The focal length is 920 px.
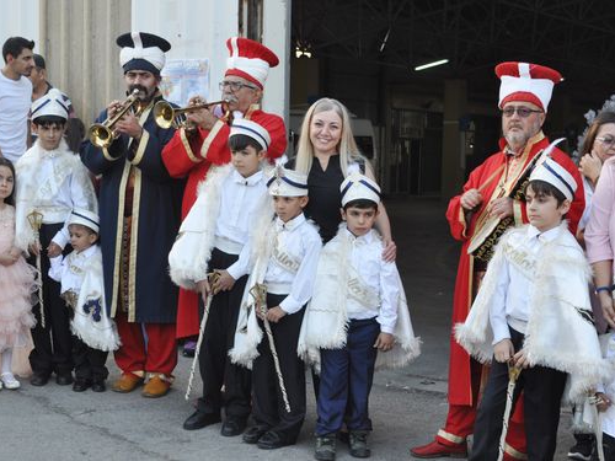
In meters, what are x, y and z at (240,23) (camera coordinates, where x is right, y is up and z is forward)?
(-0.50, 1.54, 6.87)

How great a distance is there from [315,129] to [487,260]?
1.17 meters

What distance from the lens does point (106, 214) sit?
5855 mm

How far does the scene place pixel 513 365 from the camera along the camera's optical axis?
13.7ft

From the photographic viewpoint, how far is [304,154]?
505 centimetres

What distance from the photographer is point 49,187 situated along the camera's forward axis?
603 cm

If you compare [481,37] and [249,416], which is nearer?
[249,416]

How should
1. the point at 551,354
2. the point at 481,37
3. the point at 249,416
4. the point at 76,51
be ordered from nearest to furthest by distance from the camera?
the point at 551,354 < the point at 249,416 < the point at 76,51 < the point at 481,37

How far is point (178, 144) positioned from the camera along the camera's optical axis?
549 cm

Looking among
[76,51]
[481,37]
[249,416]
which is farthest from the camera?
[481,37]

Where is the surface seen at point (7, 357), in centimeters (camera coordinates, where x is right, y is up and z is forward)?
(-198, -84, 610)

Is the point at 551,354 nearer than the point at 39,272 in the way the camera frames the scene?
Yes

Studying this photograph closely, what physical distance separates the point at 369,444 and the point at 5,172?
2.94 meters

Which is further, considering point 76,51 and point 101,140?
point 76,51

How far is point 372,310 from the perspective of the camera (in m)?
4.77

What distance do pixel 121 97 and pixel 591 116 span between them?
4.09 meters

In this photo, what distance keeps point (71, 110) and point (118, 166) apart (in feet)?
7.20

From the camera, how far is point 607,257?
14.0 ft

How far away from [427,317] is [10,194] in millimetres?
4596

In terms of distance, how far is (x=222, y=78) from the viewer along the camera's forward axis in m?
7.07

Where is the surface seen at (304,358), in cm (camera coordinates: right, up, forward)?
(-2, -67, 486)

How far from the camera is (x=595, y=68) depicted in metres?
28.9

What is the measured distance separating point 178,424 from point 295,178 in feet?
5.35
